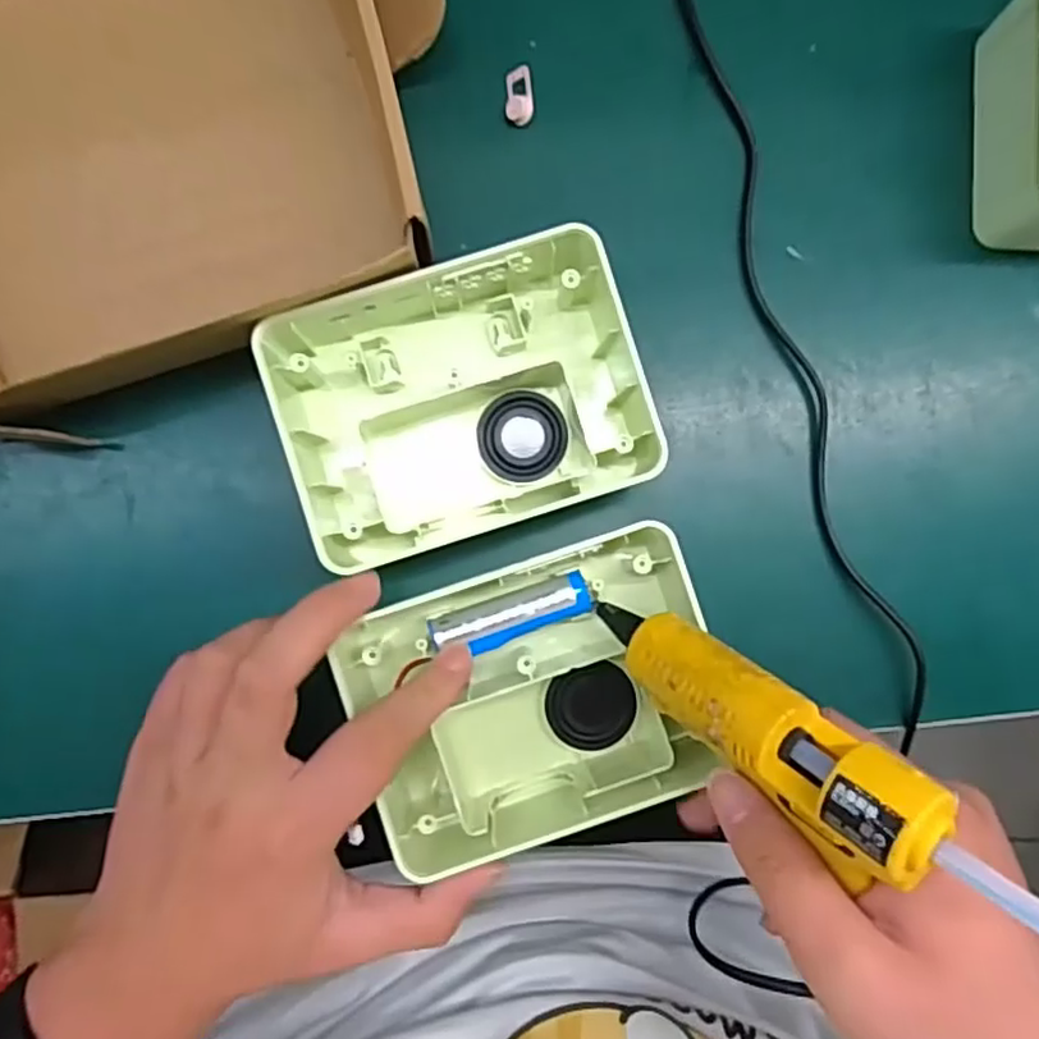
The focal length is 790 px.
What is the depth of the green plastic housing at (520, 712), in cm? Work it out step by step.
Endpoints: (344, 712), (696, 596)
Actual size ≈ 15.3 cm
Size in pixels = √((696 − 344)² + (712 − 596)²) = 371 px
Distance from the camera = focal length × actual size / size in pixels = 790 × 15.3 / 371 = 32.6 cm
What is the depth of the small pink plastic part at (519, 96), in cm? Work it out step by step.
Endpoints: (521, 64), (521, 128)
Actual size ≈ 2.8 cm
Size in pixels = 128 − 64 = 64 px
Distance from the camera = focal length × actual size / size in pixels = 790 × 2.8 / 64 = 34.6 cm
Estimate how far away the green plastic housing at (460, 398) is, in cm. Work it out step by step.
Endpoints: (285, 456), (635, 343)
Actual size ≈ 15.2 cm
Size in pixels = √((635 − 285)² + (456 − 343)²) = 368 px
Distance from the camera = focal length × actual size / size in pixels = 790 × 15.2 / 368 = 32.6 cm
